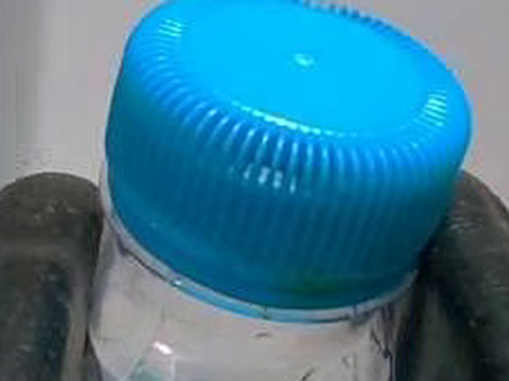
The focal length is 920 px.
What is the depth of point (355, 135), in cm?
7.0
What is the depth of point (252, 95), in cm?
7.2
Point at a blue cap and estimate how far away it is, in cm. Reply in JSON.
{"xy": [290, 149], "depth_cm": 6.8}
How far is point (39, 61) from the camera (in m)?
0.214
